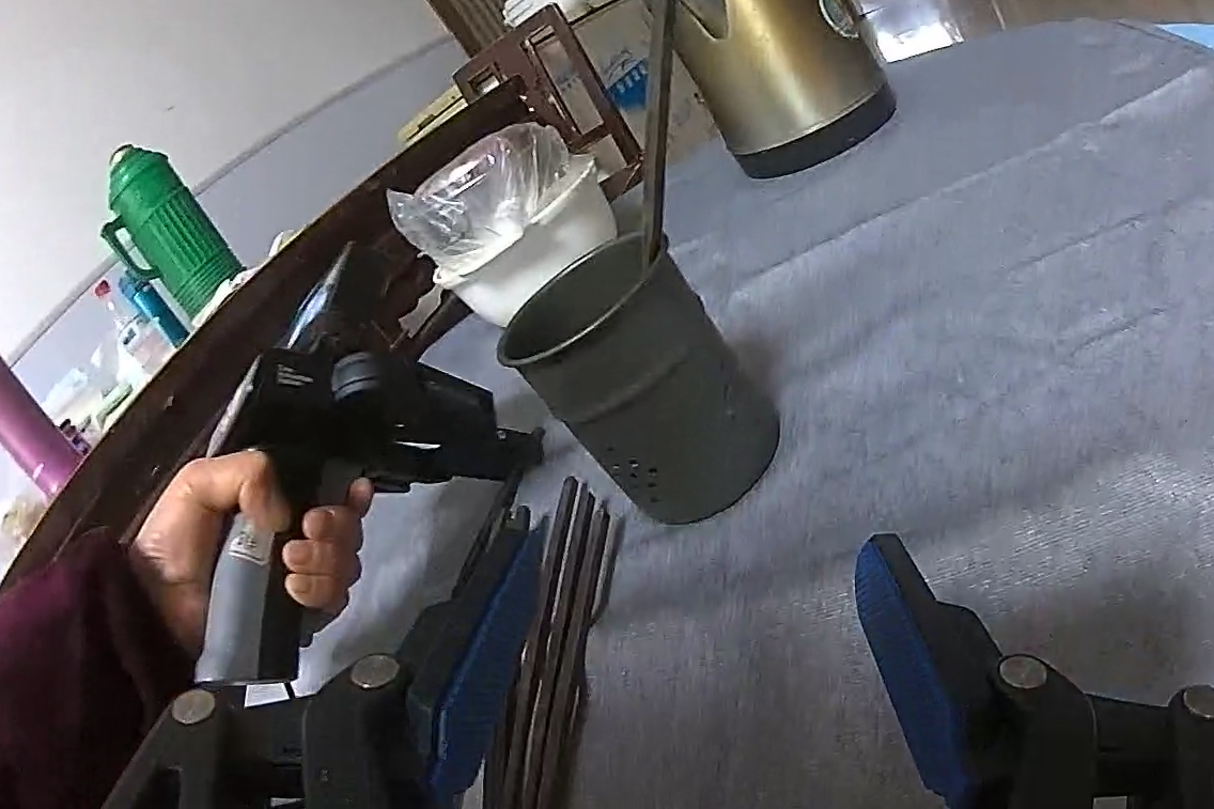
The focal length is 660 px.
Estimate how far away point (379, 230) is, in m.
0.69
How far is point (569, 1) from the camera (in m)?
2.08
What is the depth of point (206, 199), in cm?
134.2
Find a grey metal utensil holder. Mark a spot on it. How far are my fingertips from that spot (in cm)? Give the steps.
Where the fingertips would meet: pixel (697, 549), depth ≈ 12.9 cm
Grey metal utensil holder: pixel (618, 344), depth ≈ 22.7 cm
Ahead = object depth − fingertip depth = 22.7 − 12.9 = 9.8 cm
Right of the fingertips ≈ -2.7 cm
Down from the fingertips ≈ -4.5 cm
Distance = √(ahead² + right² + down²) = √(9.8² + (-2.7)² + (-4.5)²) = 11.1 cm
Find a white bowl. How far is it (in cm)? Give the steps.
Location: (576, 219)
Edge pixels: (465, 301), (605, 199)
Span in the image = √((605 − 465)² + (301 − 199)²) = 173 px
Real span ≈ 15.2 cm
Distance from the camera = focal length × real span ÷ span in the image = 660 × 15.2 ÷ 173 = 58.0 cm
